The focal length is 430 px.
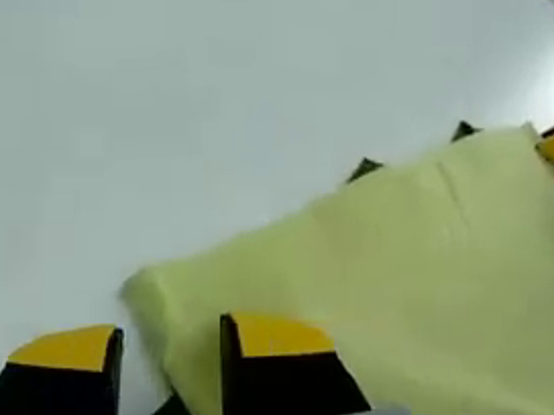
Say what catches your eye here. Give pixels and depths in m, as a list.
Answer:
- yellow garment [426, 293]: 0.183 m

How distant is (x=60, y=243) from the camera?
128 mm

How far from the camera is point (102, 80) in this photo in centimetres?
16.7

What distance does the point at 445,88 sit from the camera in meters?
0.30

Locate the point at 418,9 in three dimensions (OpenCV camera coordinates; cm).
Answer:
(14.6, -17.6, 36.7)

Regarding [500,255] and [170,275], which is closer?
[170,275]

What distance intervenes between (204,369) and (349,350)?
0.05 meters

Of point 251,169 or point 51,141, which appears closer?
point 51,141

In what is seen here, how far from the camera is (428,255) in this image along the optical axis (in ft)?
0.63

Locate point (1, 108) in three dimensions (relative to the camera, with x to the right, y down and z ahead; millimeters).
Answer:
(-105, -36, 138)

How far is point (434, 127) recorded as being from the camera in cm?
26.3

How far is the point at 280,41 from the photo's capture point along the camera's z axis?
237mm

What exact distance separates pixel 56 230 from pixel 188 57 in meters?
0.11

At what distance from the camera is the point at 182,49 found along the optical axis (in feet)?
0.65

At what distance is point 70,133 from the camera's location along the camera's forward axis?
0.15 m

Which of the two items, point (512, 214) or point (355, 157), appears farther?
point (512, 214)

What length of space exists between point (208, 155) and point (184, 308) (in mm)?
68

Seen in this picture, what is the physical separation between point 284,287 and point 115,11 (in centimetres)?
15.9
